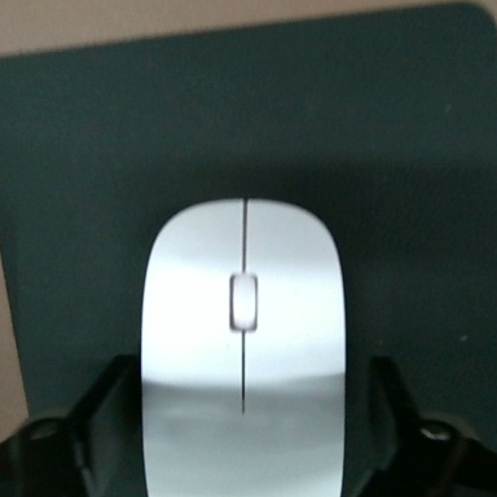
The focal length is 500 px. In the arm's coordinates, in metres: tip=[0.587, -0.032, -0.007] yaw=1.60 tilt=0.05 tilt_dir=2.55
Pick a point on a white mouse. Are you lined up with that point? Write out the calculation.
White mouse: at (243, 278)
Spot straight below the gripper: (253, 394)
Gap right in the image ≈ -0.002 m
Gap up in the image ≈ 0.041 m
Image right, in the arm's axes = (cos(yaw), sin(yaw)) = (cos(1.60), sin(1.60)) = (-0.029, 1.000)
Image up, in the arm's axes = (-sin(yaw), cos(yaw)) = (-1.000, -0.029)
Move = gap right × image right + gap up × image up = -0.002 × (-0.029, 1.000) + 0.041 × (-1.000, -0.029) = (-0.041, -0.003) m
Target = tip + move = (0.587, -0.032) + (-0.041, -0.003) = (0.546, -0.035) m
Distance to move = √((-0.041)² + (-0.003)²) = 0.041 m
Lined up (within 0.02 m)? 0.041 ≥ 0.02, so no
